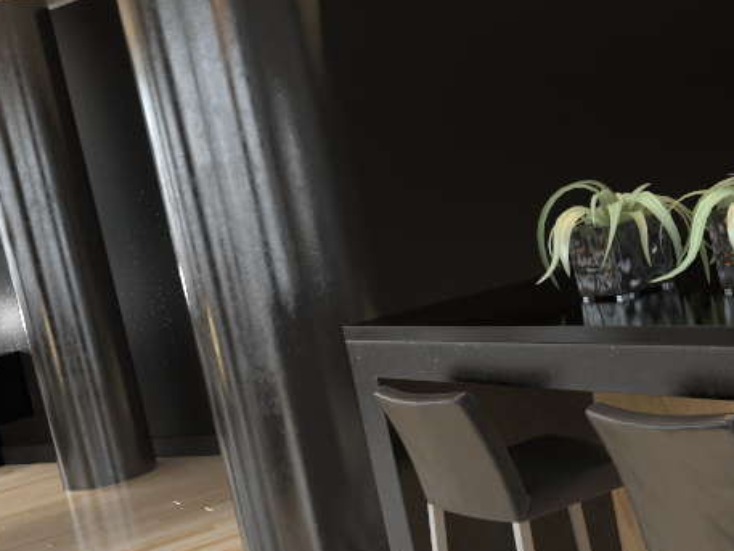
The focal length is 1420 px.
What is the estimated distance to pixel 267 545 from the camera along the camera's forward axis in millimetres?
4394

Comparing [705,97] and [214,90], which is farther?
[705,97]

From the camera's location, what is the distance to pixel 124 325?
28.6 feet

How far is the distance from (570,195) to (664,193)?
2.56 feet

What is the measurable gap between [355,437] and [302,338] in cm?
36

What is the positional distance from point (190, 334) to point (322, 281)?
4.08 m

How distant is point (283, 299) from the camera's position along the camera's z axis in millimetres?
4316

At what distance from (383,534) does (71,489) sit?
4.16 metres

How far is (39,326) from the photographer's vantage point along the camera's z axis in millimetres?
8126

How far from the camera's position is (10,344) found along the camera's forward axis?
31.2 feet

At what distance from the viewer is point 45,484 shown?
8.65 m

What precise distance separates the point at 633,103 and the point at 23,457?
477cm

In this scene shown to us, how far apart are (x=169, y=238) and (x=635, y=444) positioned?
6.31 m

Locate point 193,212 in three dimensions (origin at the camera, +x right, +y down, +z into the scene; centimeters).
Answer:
(-52, -18, 432)

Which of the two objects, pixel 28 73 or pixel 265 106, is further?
pixel 28 73

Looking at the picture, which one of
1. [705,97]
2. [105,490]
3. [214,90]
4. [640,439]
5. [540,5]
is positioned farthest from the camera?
[705,97]

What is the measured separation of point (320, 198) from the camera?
4.43 meters

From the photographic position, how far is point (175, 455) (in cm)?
862

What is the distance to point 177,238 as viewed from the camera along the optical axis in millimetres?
4422

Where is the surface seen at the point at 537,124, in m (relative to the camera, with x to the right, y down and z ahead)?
(1.12, -0.99, 9.35)

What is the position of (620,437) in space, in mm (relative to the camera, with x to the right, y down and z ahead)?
(407, 260, 2244)

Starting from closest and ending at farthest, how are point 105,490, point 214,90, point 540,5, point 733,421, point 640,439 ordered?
point 733,421 < point 640,439 < point 214,90 < point 105,490 < point 540,5

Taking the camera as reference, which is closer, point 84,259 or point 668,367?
point 668,367
